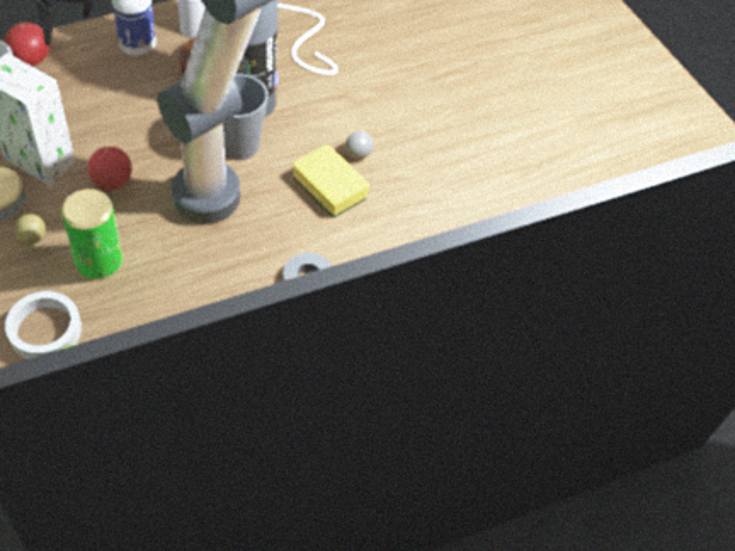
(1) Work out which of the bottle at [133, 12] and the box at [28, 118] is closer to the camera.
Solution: box
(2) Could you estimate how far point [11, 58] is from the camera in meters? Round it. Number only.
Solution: 1.3
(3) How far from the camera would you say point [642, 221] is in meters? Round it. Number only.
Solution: 1.1
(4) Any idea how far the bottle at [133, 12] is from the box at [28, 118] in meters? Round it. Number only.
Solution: 0.3
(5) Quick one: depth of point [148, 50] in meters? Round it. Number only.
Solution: 1.6
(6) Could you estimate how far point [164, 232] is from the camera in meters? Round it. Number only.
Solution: 1.4
